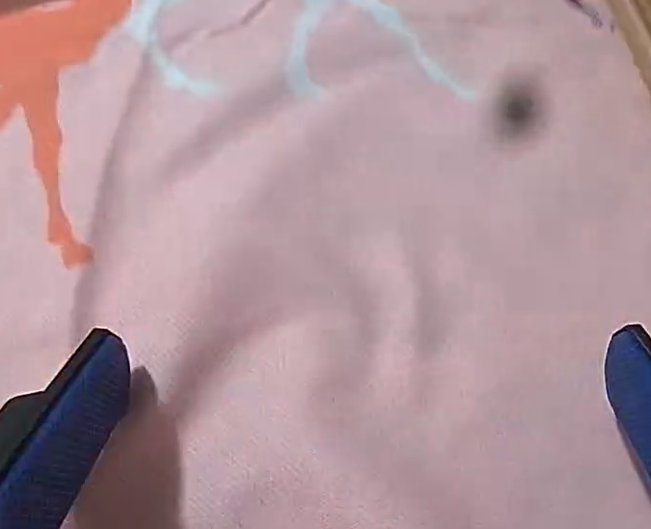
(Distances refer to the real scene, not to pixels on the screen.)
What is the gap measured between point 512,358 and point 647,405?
0.037m

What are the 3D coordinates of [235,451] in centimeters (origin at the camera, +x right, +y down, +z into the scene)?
(-1.8, 3.9, 11.7)

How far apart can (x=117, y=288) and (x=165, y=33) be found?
0.366 ft

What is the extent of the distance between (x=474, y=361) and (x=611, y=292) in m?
0.043

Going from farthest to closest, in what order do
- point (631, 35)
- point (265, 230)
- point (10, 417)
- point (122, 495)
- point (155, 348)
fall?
point (631, 35) → point (265, 230) → point (155, 348) → point (122, 495) → point (10, 417)

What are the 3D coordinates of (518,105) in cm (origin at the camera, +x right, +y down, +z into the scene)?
(6.3, -5.1, 18.2)

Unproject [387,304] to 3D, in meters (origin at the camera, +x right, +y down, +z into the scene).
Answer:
(0.014, 0.009, 0.138)

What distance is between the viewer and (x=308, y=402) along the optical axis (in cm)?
12.4

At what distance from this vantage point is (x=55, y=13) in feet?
0.701

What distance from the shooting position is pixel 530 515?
0.352 feet

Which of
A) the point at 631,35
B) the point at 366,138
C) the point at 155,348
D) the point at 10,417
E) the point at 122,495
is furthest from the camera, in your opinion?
the point at 631,35

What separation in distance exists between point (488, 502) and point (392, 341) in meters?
0.042

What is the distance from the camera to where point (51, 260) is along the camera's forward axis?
5.64 inches

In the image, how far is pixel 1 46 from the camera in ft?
0.656

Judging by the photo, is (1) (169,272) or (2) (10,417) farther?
(1) (169,272)

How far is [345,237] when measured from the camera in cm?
15.0

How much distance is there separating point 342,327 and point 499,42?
0.131 meters

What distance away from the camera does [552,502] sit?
0.109 meters

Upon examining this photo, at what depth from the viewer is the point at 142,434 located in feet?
0.386

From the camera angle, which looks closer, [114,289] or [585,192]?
[114,289]

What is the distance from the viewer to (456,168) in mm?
164

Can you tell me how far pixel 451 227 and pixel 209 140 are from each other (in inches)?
2.92
